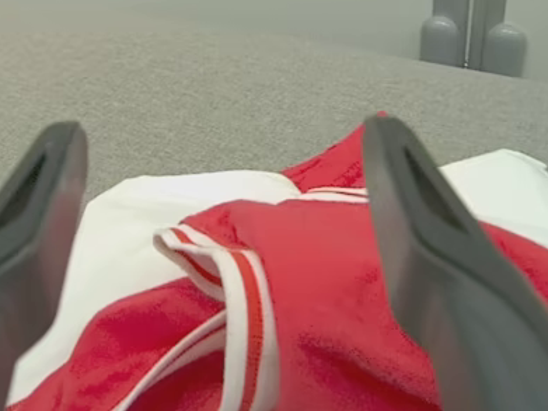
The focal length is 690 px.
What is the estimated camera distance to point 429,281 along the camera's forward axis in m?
0.09

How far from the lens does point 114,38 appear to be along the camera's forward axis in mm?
496

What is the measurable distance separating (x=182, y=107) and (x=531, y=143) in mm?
193

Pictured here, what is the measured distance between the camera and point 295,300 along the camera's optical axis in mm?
171

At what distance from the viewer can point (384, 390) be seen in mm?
169

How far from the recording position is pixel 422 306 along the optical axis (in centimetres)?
8.9

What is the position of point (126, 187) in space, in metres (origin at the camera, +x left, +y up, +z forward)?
(0.069, 0.008, 0.325)

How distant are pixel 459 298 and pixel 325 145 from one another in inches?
11.50

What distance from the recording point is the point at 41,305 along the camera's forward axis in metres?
0.09

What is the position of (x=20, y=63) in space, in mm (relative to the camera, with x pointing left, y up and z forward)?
(183, 101, 476)

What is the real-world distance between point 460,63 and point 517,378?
744 millimetres

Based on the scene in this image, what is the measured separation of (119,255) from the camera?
27.7cm

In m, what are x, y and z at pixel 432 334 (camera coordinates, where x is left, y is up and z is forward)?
(-0.018, -0.015, 0.087)

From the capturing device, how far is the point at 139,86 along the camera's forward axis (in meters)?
0.43

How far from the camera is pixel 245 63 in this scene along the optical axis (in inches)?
17.97
